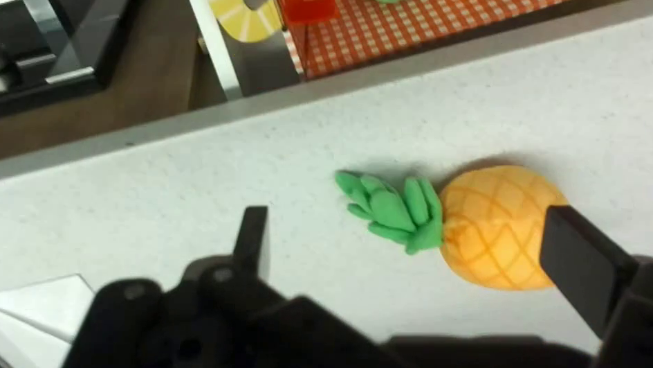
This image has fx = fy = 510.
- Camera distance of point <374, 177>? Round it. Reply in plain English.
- Point <374, 177> is at a depth of 36 centimetres.
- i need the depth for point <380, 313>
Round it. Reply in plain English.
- Relative to the camera, point <380, 313> sits at a depth of 48 centimetres.
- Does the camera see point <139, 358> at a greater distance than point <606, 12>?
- No.
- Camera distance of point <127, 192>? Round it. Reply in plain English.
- The picture puts point <127, 192> at a depth of 34 centimetres.
